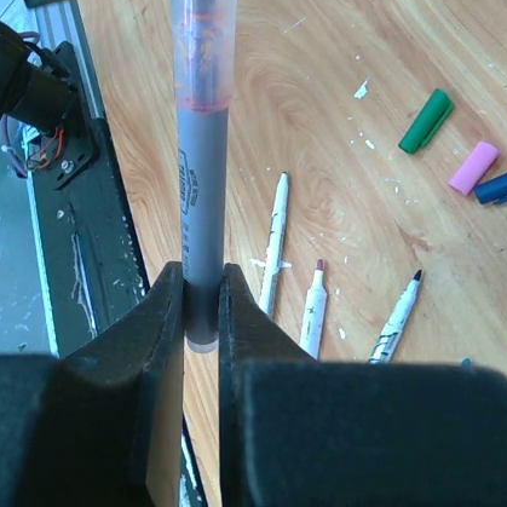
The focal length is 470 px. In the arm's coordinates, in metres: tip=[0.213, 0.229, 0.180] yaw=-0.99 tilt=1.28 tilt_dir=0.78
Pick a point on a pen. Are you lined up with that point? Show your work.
Pen: at (395, 330)
Where the gripper would land if it went straight down: (372, 327)
Offset right in the image ≈ 0.015 m
Offset up in the image ≈ -0.004 m
Image right, in the arm's axes = (cos(yaw), sin(yaw)) = (cos(-0.99), sin(-0.99)) = (0.549, -0.836)
Image up, in the arm's axes = (-sin(yaw), cos(yaw)) = (0.836, 0.549)
Move = offset right × image right + offset up × image up = 0.015 × (0.549, -0.836) + (-0.004) × (0.836, 0.549) = (0.005, -0.015) m
Target = tip + move = (0.213, 0.229) + (0.005, -0.015) = (0.218, 0.214) m
Length of the move = √(0.005² + (-0.015)²) = 0.016 m
Lined up (within 0.02 m)? 0.016 < 0.02, so yes
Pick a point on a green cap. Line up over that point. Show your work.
Green cap: at (436, 110)
Where the gripper would land if it went straight down: (372, 327)
Offset right in the image ≈ 0.056 m
Offset up in the image ≈ 0.124 m
Image right, in the arm's axes = (cos(yaw), sin(yaw)) = (cos(-0.99), sin(-0.99)) = (0.549, -0.836)
Image up, in the arm's axes = (-sin(yaw), cos(yaw)) = (0.836, 0.549)
Move = offset right × image right + offset up × image up = 0.056 × (0.549, -0.836) + 0.124 × (0.836, 0.549) = (0.134, 0.021) m
Target = tip + move = (0.213, 0.229) + (0.134, 0.021) = (0.347, 0.250) m
Length of the move = √(0.134² + 0.021²) = 0.136 m
Lined up to begin with (within 0.02 m)? 0.136 ≥ 0.02, so no
